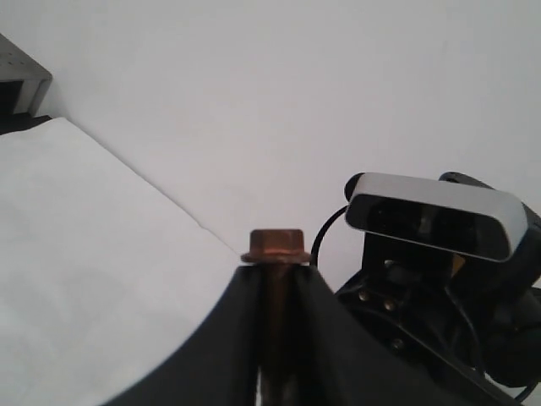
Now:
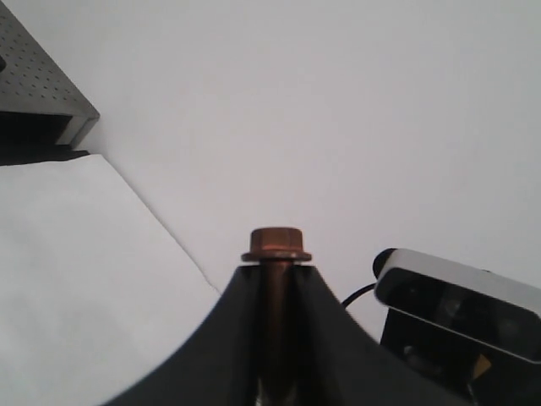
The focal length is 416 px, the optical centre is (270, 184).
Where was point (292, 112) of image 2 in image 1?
[253, 40]
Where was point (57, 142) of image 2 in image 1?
[14, 111]
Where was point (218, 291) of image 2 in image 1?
[211, 232]
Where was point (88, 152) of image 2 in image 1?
[49, 117]
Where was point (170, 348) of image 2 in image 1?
[176, 292]
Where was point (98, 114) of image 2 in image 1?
[50, 74]
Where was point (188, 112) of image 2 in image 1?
[145, 57]
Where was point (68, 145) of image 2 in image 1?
[27, 113]
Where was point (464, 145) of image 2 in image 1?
[431, 46]
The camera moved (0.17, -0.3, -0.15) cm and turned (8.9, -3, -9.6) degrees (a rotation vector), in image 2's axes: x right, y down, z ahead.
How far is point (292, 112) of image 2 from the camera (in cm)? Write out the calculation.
In image 1: (253, 40)
Lens distortion: small
Corrected for the turn = (253, 40) rotated by (-8.9, 3, 9.6) degrees = (293, 110)
Parallax in y = 110 - 112 = -2 px, too small to triangulate
Depth by eye ≈ 62.8 cm
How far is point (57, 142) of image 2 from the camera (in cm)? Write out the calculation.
In image 1: (14, 111)
Lens distortion: small
Corrected for the turn = (14, 111) rotated by (-8.9, 3, 9.6) degrees = (58, 140)
Parallax in y = 140 - 142 = -2 px, too small to triangulate
Depth by eye ≈ 71.2 cm
